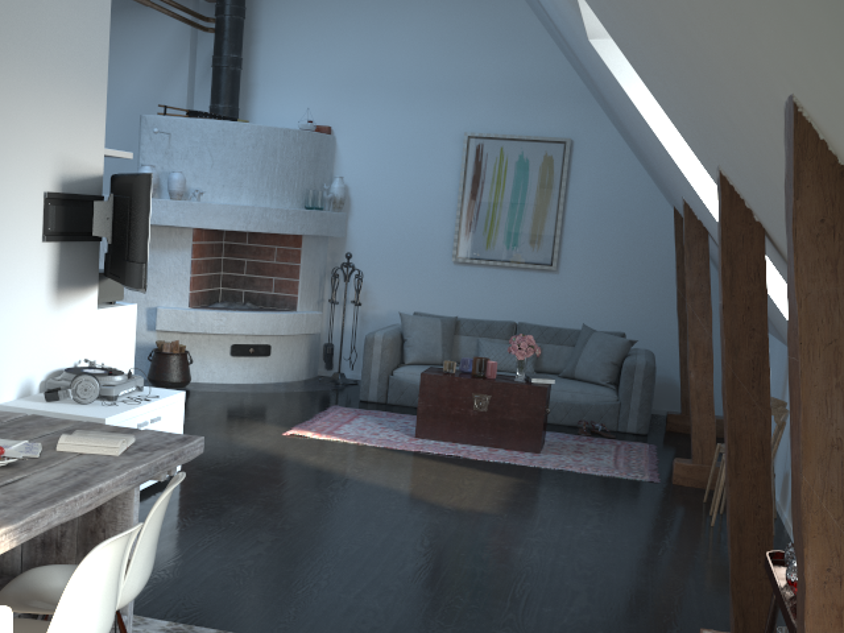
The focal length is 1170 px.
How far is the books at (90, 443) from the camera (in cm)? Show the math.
Edges: (59, 438), (130, 445)
Physical span: about 23.8 cm
Span in pixels = sqrt((130 - 59)^2 + (445 - 438)^2) = 71 px
Distance = focal length * physical span / span in pixels = 1170 * 23.8 / 71 = 392.2 cm
